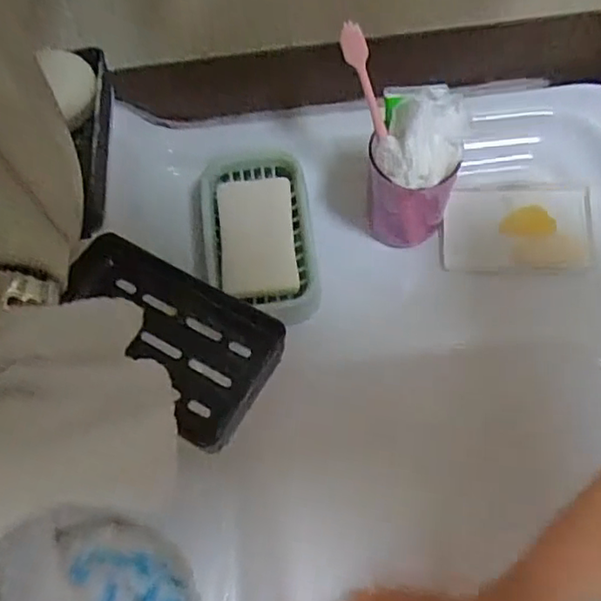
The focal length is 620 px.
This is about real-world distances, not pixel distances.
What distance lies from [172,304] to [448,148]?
22.0 cm

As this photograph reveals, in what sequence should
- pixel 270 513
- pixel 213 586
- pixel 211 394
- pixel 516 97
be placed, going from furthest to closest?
1. pixel 516 97
2. pixel 270 513
3. pixel 213 586
4. pixel 211 394

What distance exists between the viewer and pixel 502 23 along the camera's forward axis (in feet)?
1.604

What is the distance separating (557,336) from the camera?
482mm

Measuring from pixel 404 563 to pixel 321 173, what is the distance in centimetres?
34.8

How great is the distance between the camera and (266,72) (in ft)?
1.676

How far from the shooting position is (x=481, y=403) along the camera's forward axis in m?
0.496

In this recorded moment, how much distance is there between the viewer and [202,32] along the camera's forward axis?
0.474 m

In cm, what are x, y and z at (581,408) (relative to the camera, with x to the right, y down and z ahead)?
(21.4, 8.2, 47.5)

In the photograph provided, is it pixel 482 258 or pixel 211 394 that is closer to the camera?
pixel 211 394

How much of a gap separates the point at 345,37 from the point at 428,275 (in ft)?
0.675

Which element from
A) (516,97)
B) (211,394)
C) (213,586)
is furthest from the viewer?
(516,97)

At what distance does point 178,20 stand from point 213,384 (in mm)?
287

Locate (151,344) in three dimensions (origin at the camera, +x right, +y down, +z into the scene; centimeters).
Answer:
(-8.4, 2.5, 35.2)

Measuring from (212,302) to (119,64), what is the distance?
9.58 inches

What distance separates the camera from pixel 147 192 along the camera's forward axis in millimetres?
507

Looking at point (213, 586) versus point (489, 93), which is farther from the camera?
point (489, 93)

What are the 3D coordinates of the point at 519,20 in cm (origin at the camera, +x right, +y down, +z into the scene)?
(17.2, -22.0, 49.0)

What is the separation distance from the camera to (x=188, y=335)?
13.98 inches

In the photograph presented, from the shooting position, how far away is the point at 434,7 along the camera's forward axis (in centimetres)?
46.7

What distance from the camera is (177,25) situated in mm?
468

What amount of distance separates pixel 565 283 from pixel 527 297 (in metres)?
0.031

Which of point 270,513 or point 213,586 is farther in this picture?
point 270,513
